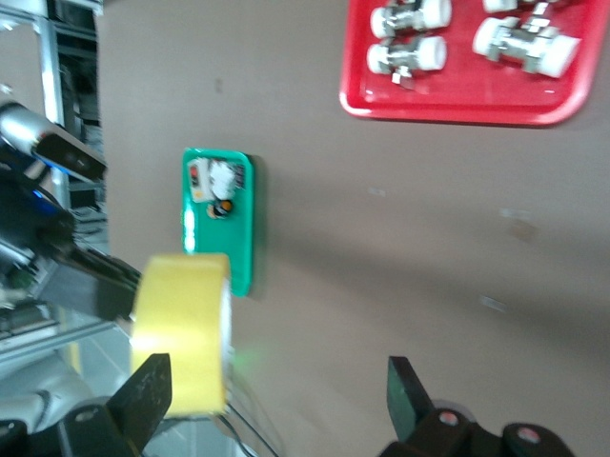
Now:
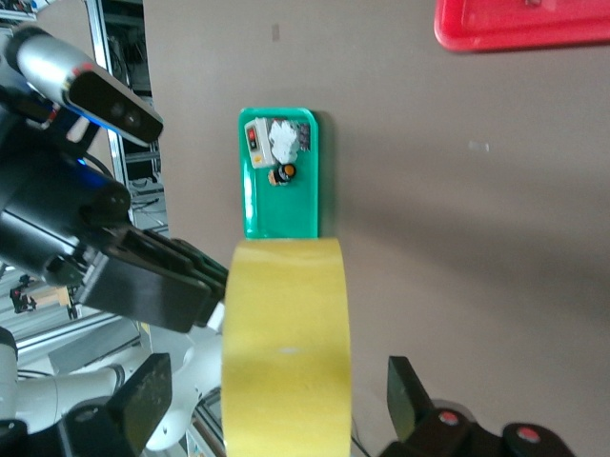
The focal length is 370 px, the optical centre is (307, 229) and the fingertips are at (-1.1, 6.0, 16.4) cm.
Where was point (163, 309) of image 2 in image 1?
[97, 304]
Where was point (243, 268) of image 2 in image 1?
[153, 272]
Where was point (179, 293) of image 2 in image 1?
[111, 292]
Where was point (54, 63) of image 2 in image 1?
[26, 127]
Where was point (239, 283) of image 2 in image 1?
[149, 281]
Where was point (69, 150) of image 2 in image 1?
[25, 183]
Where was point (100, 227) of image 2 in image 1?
[50, 243]
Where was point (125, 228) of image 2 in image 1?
[70, 246]
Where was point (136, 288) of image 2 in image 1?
[79, 287]
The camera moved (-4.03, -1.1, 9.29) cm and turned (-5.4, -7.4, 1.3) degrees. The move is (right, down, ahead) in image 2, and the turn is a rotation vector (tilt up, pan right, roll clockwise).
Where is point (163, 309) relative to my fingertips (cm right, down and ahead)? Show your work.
Match in image 1: (97, 304)
Lens distortion: small
Without the rotation = (97, 304) rotated by (5.4, 7.4, -1.3) degrees = (160, 269)
Shift in y = 269 - 309 = -40 px
Pixels from centre = 269 - 229 = 40 px
Depth = (focal length * move down - pixels from centre * move ahead) / shift = (370 * (-1.1) - 40 * 9.29) / (-40) = (-407 - 371.6) / (-40) = -778.6 / (-40) = 19.5 cm
Right of the camera = (x - centre x) * depth / focal length = (163 - 307) * 19.5 / 370 = -7.6 cm
Down from the camera = (y - centre y) * depth / focal length = (309 - 229) * 19.5 / 370 = 4.2 cm
From the fingertips = (right, down, depth) - fingertips = (-7.6, 4.2, 19.5) - (-1.1, 6.0, 16.4) = (-6.5, -1.8, 3.1) cm
Between the fingers? no
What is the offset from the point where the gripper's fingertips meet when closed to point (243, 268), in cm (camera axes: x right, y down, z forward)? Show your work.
Match in image 1: (153, 272)
Lens distortion: small
Without the rotation = (153, 272) rotated by (5.4, 7.4, -1.3) degrees = (208, 239)
Shift in x = 208 - 243 = -35 px
Pixels from centre = 208 - 307 = -99 px
Depth = (focal length * move right - pixels from centre * move ahead) / shift = (370 * (-4.03) - (-99) * 9.29) / (-35) = (-1491.1 - (-919.71)) / (-35) = -571.39 / (-35) = 16.3 cm
Right of the camera = (x - centre x) * depth / focal length = (243 - 307) * 16.3 / 370 = -2.8 cm
Down from the camera = (y - centre y) * depth / focal length = (268 - 229) * 16.3 / 370 = 1.7 cm
From the fingertips = (right, down, depth) - fingertips = (-2.8, 1.7, 16.3) - (-1.1, 6.0, 16.4) = (-1.7, -4.3, -0.1) cm
Between the fingers? no
